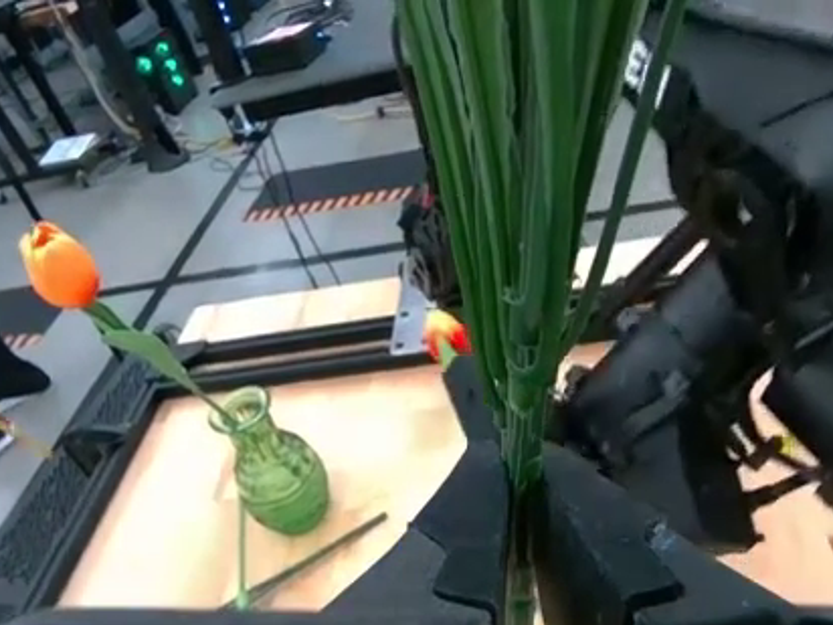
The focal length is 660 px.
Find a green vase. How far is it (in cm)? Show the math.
Pixel: (282, 478)
Opposite edges: (235, 479), (306, 444)
Apparent span = √((306 - 235)² + (479 - 444)²) = 79 px
Real span ≈ 6.2 cm
Depth = focal length × real span / apparent span = 660 × 6.2 / 79 = 51.8 cm
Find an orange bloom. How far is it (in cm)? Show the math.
Pixel: (61, 272)
Opposite edges: (36, 290), (82, 245)
Apparent span = √((82 - 36)² + (290 - 245)²) = 64 px
Real span ≈ 3.3 cm
Depth = focal length × real span / apparent span = 660 × 3.3 / 64 = 34.0 cm
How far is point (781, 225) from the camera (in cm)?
21.9
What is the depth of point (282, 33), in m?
1.14
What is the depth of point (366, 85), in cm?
110.8
